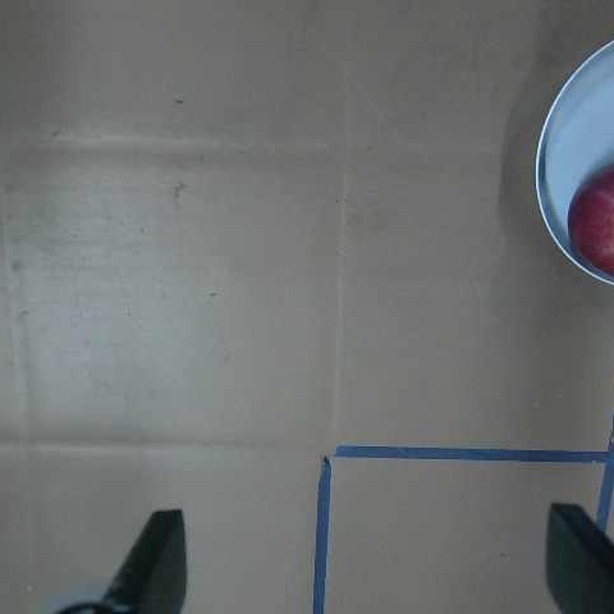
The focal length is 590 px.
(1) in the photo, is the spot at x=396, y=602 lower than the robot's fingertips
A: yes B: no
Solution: A
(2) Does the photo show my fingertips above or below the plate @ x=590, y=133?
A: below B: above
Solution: A
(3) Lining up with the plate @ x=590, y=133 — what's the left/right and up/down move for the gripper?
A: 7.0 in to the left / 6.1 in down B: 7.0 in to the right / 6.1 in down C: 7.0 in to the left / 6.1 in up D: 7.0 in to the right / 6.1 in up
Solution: D
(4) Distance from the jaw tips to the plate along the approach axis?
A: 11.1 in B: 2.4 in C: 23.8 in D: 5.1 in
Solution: A
